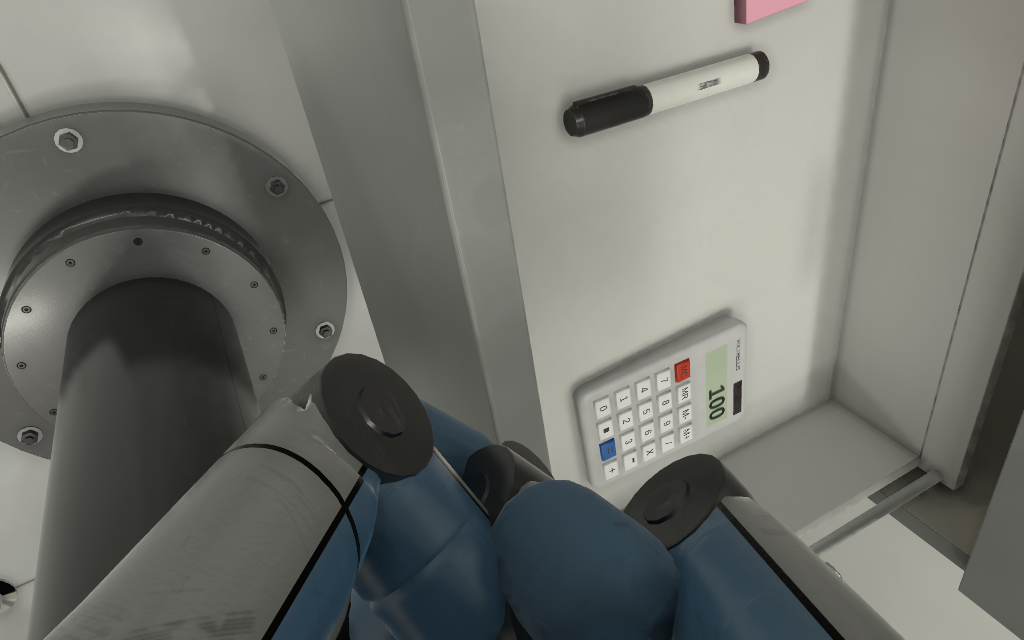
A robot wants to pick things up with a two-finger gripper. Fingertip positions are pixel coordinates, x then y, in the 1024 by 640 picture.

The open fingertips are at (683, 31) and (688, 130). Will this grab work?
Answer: Yes

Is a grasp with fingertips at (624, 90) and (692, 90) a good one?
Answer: No

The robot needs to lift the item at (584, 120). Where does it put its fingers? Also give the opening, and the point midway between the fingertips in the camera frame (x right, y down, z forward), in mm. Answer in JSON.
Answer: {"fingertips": [[663, 55], [664, 121]], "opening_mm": 38, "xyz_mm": [88, -134, 394]}

